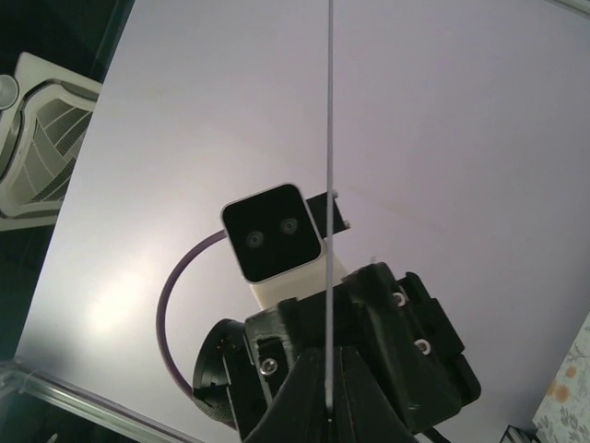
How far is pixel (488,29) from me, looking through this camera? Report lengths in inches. 25.4 inches
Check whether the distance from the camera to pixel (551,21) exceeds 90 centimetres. No
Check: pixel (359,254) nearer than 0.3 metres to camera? No
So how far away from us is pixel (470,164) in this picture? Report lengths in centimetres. 66.9 centimetres
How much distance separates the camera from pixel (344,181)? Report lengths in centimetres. 69.6 centimetres
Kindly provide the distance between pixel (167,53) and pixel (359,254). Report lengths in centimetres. 49.1 centimetres
